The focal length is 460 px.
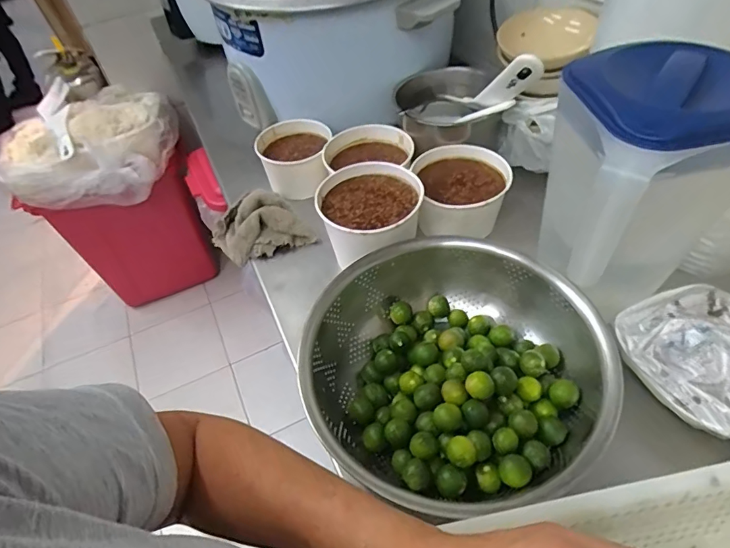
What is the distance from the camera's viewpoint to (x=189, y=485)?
32.4cm

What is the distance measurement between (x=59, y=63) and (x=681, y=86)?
1.780m

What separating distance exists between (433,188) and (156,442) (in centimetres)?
48.5

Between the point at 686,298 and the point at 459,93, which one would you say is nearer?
the point at 686,298

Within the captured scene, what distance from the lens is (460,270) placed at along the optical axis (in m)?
0.559

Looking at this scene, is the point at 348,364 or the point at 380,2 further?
the point at 380,2

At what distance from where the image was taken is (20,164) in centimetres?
129.7

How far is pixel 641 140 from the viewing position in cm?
34.8

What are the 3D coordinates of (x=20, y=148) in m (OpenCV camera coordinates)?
(-1.024, -0.372, 1.358)

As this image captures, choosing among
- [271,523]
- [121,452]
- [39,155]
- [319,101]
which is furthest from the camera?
[39,155]

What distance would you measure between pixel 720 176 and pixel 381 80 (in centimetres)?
73.8

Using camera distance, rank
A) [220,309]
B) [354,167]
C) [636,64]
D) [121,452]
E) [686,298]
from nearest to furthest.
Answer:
1. [121,452]
2. [636,64]
3. [686,298]
4. [354,167]
5. [220,309]

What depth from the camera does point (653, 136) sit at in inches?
13.75

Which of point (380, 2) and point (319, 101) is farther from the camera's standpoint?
point (319, 101)

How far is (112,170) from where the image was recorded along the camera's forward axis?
1.329m

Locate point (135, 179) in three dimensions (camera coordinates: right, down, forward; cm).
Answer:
(-67.7, -27.9, 135.2)

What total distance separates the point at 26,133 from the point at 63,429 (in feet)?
4.971

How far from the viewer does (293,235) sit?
2.255ft

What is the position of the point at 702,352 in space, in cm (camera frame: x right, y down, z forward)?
(31.4, 7.3, 42.6)

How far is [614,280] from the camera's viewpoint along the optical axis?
47.8 centimetres

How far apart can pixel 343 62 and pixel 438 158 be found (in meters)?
0.336

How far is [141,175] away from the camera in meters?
1.361

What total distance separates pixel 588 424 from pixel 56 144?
148.5 centimetres
